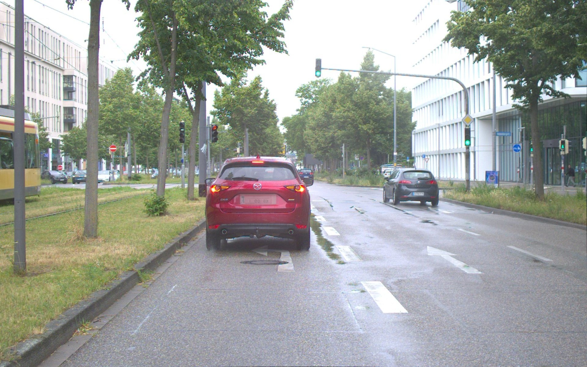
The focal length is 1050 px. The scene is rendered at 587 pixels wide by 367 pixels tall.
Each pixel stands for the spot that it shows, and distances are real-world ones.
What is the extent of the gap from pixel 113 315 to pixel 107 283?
118 centimetres

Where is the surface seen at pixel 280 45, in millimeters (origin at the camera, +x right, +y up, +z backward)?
(-387, 4740, -37152)

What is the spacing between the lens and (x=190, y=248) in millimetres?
18239

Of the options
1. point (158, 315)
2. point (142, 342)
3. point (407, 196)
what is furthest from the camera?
point (407, 196)

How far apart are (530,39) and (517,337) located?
27292mm

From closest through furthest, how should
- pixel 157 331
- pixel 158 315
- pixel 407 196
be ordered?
1. pixel 157 331
2. pixel 158 315
3. pixel 407 196

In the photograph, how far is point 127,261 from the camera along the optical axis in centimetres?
1392

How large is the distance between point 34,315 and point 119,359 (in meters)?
1.39

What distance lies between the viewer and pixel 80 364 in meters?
7.94

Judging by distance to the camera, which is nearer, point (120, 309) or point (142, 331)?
point (142, 331)

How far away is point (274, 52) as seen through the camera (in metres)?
36.9

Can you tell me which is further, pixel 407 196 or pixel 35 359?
pixel 407 196

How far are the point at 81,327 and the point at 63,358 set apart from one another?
3.33 feet

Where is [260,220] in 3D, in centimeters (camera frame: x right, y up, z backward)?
(-51, -68, -1733)

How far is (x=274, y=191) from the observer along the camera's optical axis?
57.0 ft

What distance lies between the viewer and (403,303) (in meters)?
11.6

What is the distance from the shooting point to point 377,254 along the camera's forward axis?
17747 mm

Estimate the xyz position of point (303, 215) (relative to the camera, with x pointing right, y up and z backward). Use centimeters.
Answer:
(20, -58, -1739)

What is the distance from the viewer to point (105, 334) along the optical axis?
931cm

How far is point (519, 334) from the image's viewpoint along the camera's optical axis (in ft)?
31.3

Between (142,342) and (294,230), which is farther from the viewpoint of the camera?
(294,230)

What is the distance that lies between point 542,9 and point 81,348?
2333 cm

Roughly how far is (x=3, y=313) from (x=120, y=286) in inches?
89.5
